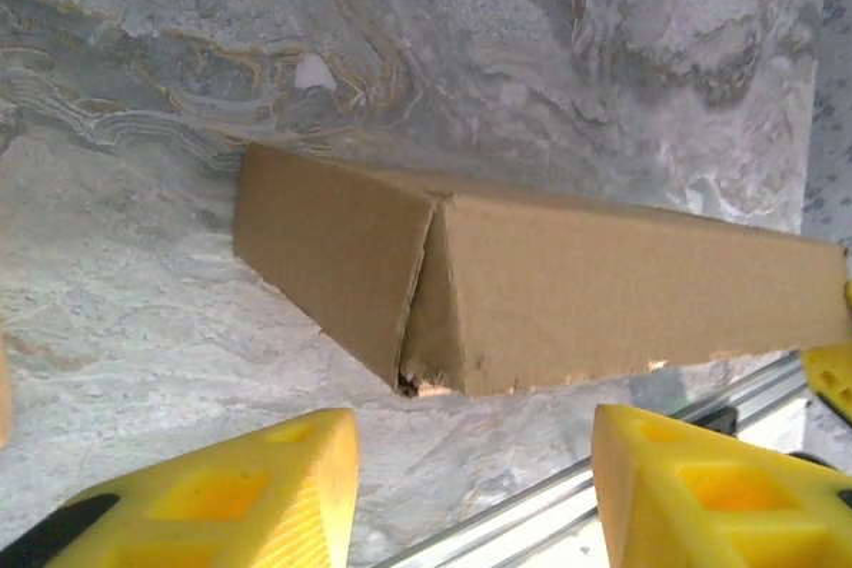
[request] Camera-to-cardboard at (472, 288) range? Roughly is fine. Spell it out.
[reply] fourteen centimetres
